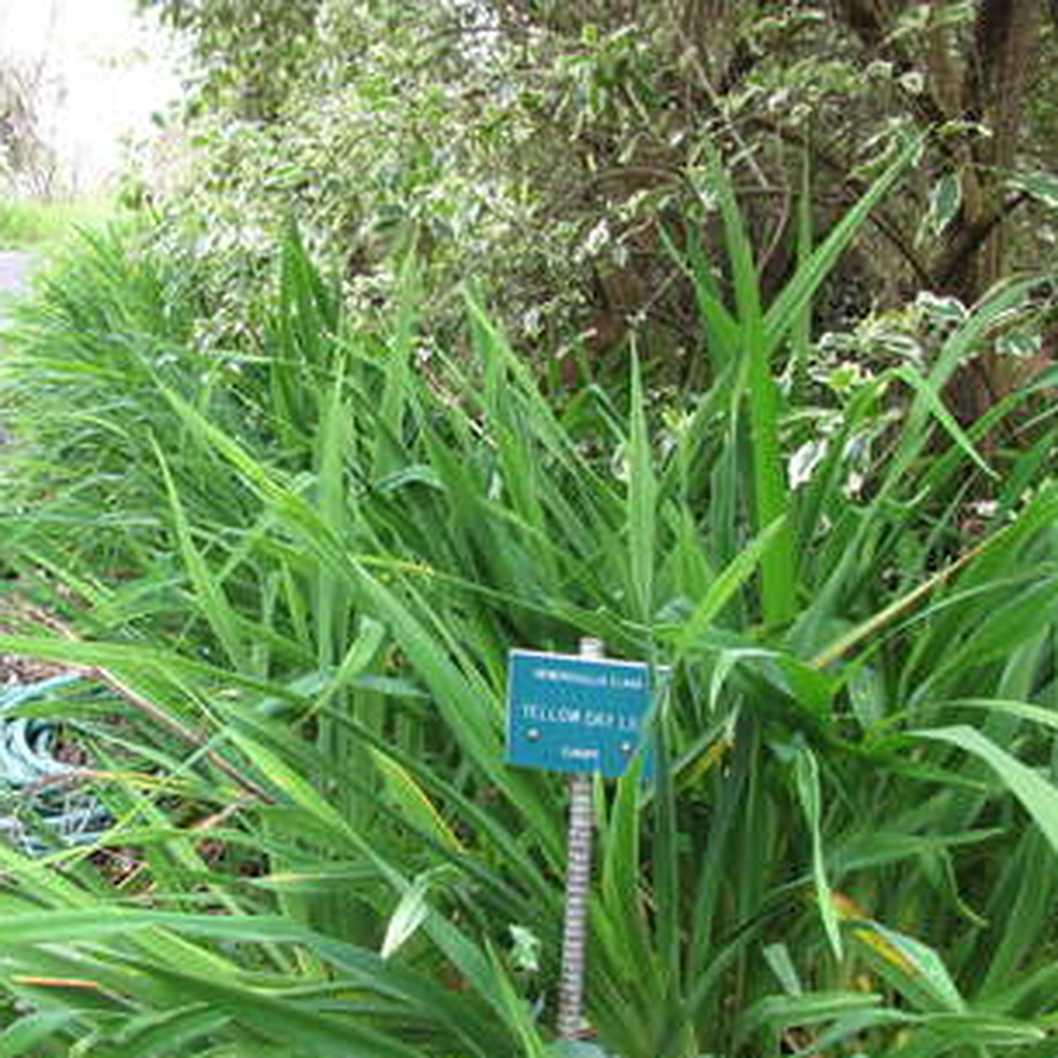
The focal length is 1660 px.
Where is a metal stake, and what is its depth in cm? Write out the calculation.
Location: (577, 889)
Opposite edges: (567, 1038), (591, 640)
Size in pixels = sqrt((591 - 567)**2 + (1038 - 640)**2) = 399 px
Actual size ~ 34.8 cm
Depth = focal length * actual size / size in pixels = 1660 * 34.8 / 399 = 144.8 cm
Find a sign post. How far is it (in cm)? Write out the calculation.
Location: (584, 747)
Opposite edges: (574, 1038), (584, 640)
Size in pixels = sqrt((584 - 574)**2 + (1038 - 640)**2) = 398 px
Actual size ~ 34.7 cm
Depth = focal length * actual size / size in pixels = 1660 * 34.7 / 398 = 144.7 cm
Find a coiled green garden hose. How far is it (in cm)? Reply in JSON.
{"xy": [15, 771], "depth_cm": 261.7}
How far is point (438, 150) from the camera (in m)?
2.577
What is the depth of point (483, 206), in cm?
247.3
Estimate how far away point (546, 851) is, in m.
1.556
